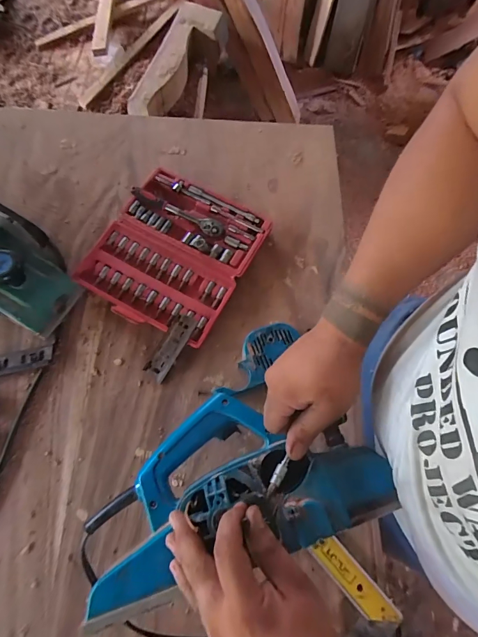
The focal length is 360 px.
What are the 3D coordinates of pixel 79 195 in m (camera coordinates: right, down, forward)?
(-0.295, -0.228, 0.660)

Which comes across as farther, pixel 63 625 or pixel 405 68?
pixel 405 68

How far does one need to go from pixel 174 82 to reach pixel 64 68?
46.6 cm

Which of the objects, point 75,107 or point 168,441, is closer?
point 168,441

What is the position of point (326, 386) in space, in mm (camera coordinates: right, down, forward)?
(82, 63, 337)

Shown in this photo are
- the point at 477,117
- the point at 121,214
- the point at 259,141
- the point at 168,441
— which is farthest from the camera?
the point at 259,141

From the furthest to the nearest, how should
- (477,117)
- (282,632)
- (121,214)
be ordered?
(121,214) > (477,117) > (282,632)

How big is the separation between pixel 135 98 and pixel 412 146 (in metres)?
1.057

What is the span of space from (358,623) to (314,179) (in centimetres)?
69.9

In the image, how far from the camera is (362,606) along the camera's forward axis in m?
0.440

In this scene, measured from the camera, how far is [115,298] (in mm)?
582

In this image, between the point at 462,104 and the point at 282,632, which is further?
the point at 462,104

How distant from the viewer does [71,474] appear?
1.626 ft

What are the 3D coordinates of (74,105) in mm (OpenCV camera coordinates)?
(-576, -747, 1249)

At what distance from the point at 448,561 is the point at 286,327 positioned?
12.98 inches

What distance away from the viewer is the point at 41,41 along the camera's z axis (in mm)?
1337

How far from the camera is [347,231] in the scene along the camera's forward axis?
1664mm

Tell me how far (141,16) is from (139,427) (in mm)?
1773

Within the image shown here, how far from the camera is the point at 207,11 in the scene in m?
1.412

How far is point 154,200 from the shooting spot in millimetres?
621

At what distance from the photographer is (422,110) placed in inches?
84.07

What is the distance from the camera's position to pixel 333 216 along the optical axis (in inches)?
26.24

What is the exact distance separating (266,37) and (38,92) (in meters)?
1.144
